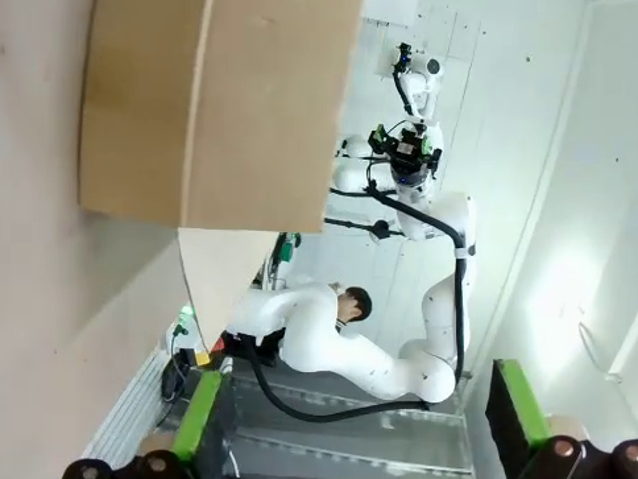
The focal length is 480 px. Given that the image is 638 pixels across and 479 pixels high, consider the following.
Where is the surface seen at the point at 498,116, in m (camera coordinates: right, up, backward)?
(1.241, 0.843, -3.071)

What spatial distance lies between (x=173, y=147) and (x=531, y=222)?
134.53 inches

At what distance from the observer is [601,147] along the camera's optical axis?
247.4 cm

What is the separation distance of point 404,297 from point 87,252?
11.142 ft

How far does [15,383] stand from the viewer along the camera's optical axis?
1.062 ft

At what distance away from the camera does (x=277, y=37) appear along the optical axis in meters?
0.340

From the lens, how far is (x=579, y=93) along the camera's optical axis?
278.3 centimetres

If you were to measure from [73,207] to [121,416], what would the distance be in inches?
27.19

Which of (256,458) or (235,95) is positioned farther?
(256,458)

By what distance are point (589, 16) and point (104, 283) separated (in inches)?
133.08

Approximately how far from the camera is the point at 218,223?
390mm

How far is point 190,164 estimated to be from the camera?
14.37 inches

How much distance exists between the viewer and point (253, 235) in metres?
0.606

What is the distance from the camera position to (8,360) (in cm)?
31.3

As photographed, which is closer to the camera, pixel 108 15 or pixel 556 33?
pixel 108 15

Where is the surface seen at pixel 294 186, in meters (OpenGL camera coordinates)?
(-0.020, 0.043, -0.389)

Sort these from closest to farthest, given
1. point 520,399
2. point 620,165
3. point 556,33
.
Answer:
point 520,399 < point 620,165 < point 556,33

